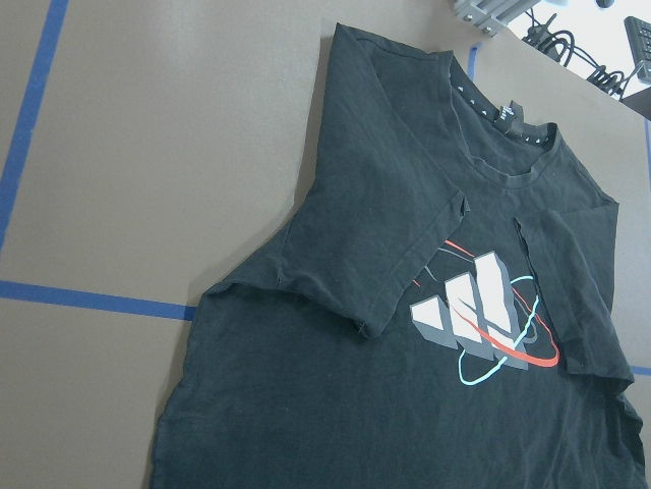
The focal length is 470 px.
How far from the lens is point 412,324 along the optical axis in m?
0.430

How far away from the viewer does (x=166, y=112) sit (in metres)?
0.349

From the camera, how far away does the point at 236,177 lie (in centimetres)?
36.9

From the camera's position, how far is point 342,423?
0.373 metres

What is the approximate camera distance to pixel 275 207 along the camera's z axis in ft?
1.252

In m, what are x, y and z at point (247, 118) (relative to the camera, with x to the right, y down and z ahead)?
(-0.063, -0.104, 0.384)

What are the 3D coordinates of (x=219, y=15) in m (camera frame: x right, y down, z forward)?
(-0.088, -0.190, 0.388)

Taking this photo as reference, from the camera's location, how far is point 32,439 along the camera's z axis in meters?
0.271

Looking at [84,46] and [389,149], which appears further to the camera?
[389,149]

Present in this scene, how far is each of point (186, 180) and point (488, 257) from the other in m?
0.320

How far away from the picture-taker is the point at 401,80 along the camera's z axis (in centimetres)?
48.2

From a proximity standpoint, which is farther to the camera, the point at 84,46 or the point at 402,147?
the point at 402,147

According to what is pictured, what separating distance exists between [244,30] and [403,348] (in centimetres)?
30.6

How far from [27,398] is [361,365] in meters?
0.235

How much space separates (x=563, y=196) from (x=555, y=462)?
1.019 feet

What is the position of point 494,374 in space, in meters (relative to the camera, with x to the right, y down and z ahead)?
(0.168, 0.127, 0.472)

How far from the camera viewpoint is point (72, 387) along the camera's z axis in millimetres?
286

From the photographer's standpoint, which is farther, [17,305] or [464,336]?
[464,336]

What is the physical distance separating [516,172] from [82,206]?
1.508ft

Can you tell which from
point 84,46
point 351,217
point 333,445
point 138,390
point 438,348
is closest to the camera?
point 138,390

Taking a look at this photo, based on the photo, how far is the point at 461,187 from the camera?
19.59 inches

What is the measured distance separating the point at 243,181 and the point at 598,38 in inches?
35.16

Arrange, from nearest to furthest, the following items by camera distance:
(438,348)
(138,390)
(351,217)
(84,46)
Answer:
(138,390) < (84,46) < (351,217) < (438,348)
